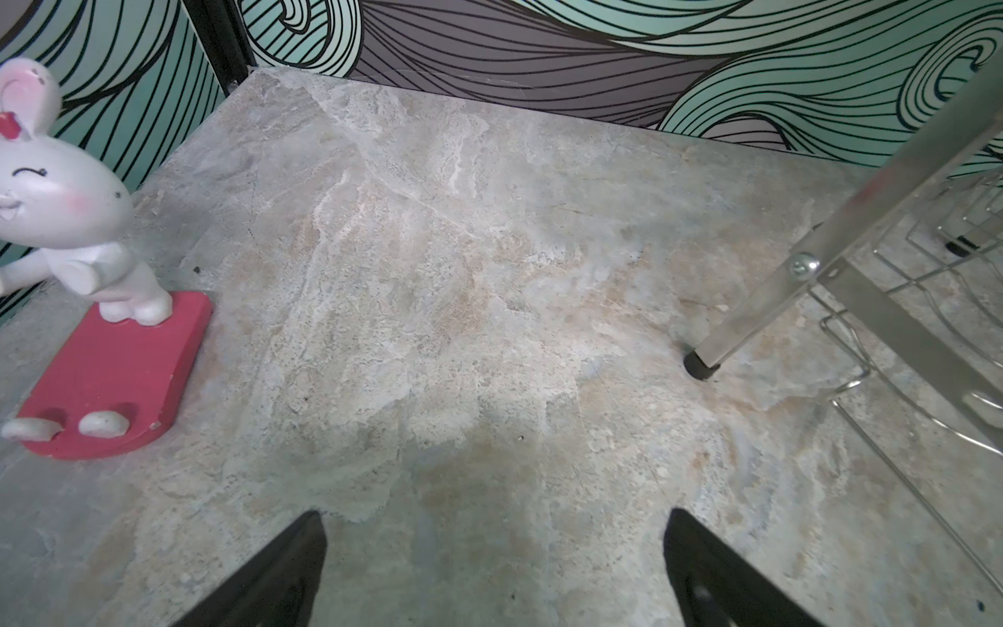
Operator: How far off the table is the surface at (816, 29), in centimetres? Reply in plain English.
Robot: It's 8.1 centimeters up.
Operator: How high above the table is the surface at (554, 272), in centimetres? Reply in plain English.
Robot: Its height is 0.0 centimeters.
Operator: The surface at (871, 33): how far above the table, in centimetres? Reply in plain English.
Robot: It's 8.4 centimeters up.
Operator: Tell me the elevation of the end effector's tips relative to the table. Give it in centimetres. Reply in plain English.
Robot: The drop is 6.0 centimeters.
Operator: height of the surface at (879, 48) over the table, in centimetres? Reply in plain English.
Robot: It's 7.6 centimeters up.
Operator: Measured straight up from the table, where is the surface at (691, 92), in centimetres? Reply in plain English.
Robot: It's 2.0 centimeters up.
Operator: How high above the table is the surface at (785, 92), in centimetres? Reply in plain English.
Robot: Its height is 3.3 centimeters.
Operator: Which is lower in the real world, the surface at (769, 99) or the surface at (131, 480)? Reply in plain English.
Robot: It's the surface at (131, 480).
